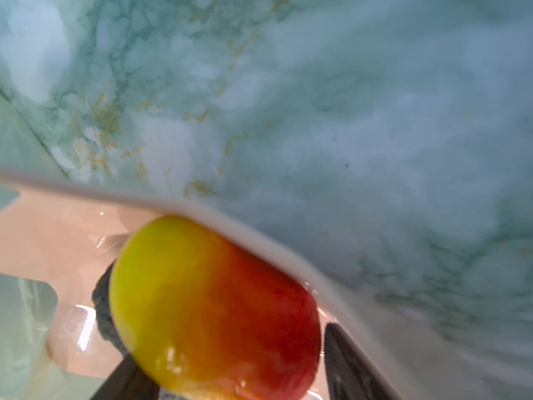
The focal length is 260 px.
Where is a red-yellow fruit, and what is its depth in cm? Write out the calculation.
Location: (198, 282)
Edges: (113, 268), (313, 378)
Span in the image = √((313 - 113)² + (378 - 268)²) = 228 px
Actual span ≈ 7.0 cm
Depth = focal length × actual span / span in the image = 260 × 7.0 / 228 = 8.0 cm
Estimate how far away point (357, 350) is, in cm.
7.5
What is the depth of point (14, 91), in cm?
17.1
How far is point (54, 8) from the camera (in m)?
0.112
